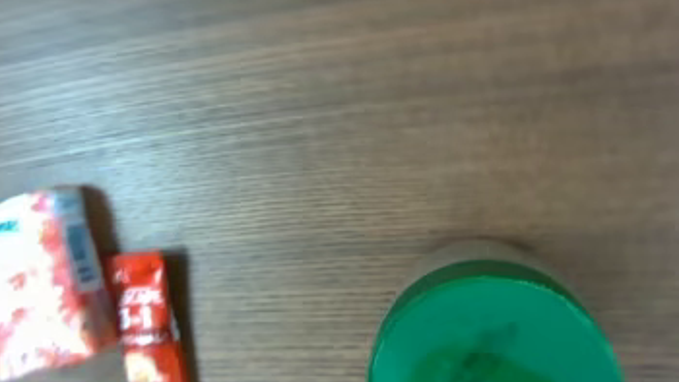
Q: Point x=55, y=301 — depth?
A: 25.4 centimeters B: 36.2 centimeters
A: A
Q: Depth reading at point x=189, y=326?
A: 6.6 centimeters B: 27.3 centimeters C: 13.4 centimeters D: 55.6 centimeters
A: B
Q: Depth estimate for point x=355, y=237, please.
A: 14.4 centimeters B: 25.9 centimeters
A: B
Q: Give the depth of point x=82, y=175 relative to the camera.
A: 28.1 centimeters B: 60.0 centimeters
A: A
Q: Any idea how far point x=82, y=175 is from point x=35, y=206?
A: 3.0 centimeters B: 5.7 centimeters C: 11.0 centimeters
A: A
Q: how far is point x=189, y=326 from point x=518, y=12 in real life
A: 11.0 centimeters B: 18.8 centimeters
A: B
